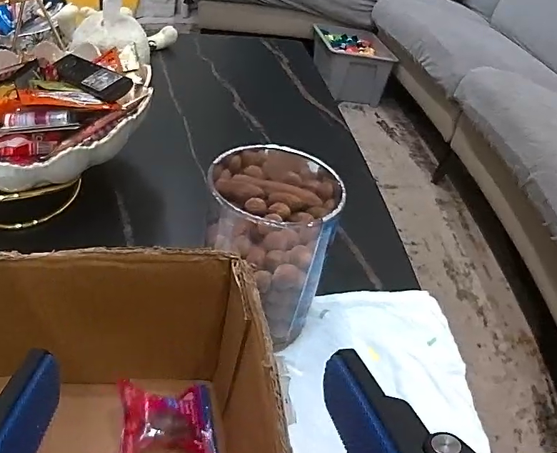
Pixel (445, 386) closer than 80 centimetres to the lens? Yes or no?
yes

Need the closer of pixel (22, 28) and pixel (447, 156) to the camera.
pixel (22, 28)

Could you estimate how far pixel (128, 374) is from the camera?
29.1 centimetres

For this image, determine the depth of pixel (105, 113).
39.0 centimetres

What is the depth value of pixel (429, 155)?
145.1 centimetres

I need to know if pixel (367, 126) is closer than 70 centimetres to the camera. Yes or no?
no

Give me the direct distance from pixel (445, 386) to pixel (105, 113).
40.3 centimetres

